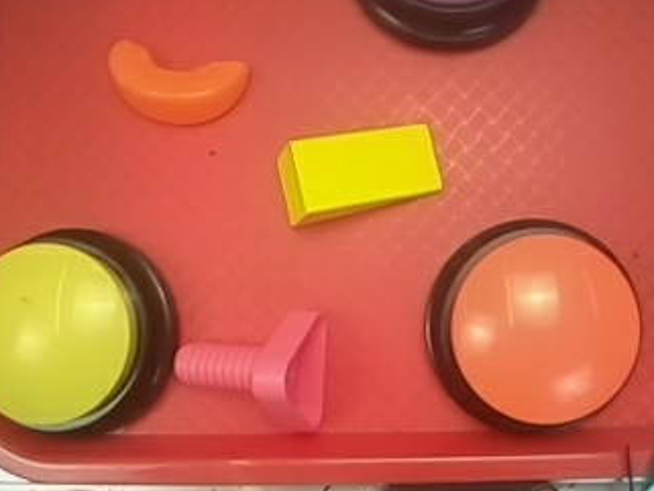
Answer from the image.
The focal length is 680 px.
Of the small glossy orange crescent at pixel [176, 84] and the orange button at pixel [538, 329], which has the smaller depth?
It's the orange button.
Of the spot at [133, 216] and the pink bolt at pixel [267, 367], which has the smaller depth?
It's the pink bolt at pixel [267, 367].
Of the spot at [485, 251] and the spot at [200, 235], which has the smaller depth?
It's the spot at [485, 251].
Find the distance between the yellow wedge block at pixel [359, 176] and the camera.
Looks like 27.4 centimeters.
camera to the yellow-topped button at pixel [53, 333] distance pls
Roughly 26.7 centimeters.
